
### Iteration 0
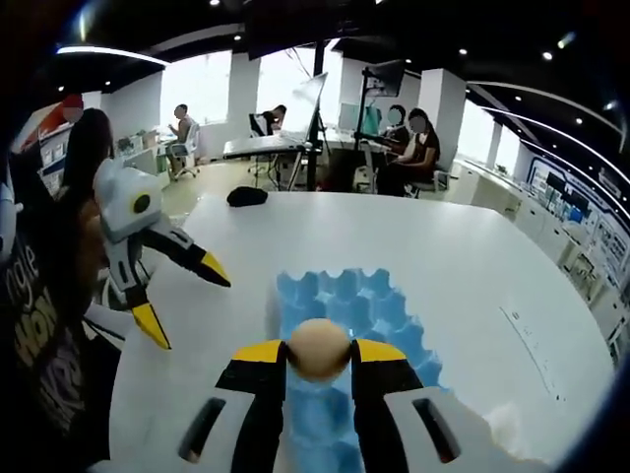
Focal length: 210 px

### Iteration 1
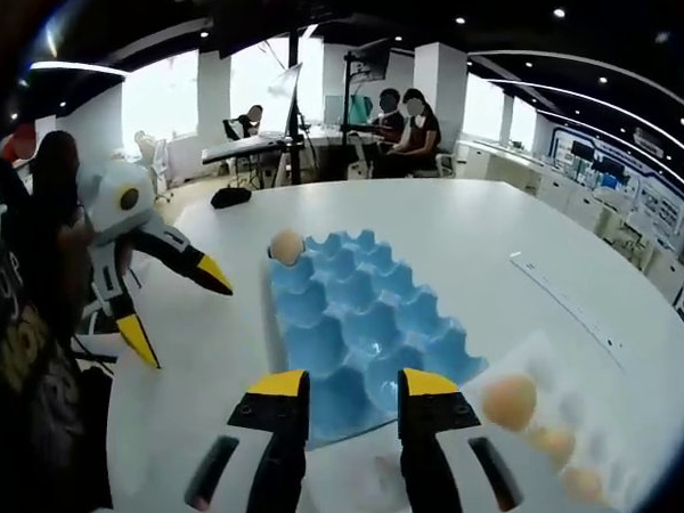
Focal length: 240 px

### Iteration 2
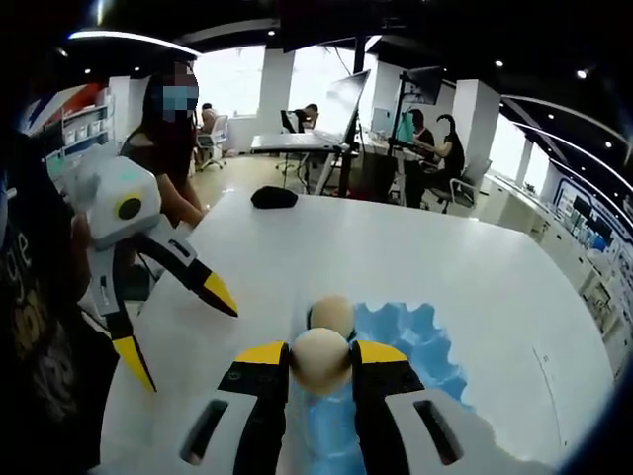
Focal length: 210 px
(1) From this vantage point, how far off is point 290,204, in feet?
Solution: 1.4 feet
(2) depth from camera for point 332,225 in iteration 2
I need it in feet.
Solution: 1.3 feet
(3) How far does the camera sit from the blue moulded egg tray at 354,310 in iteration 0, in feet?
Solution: 0.7 feet
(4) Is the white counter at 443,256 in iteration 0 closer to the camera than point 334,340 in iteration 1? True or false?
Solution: false
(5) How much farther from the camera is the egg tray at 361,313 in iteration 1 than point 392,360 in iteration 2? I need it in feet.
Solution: 0.4 feet
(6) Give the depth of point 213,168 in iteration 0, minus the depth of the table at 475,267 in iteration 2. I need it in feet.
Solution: 10.5 feet
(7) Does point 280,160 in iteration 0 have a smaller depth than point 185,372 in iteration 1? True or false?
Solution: false
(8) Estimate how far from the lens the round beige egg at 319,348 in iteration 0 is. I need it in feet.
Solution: 0.3 feet
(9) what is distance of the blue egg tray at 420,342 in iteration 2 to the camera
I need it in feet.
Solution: 0.6 feet
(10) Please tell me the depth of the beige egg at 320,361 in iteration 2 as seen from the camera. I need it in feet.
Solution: 0.3 feet
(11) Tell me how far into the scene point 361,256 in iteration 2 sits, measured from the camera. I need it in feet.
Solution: 1.0 feet
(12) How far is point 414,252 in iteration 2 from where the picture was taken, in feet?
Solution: 1.1 feet
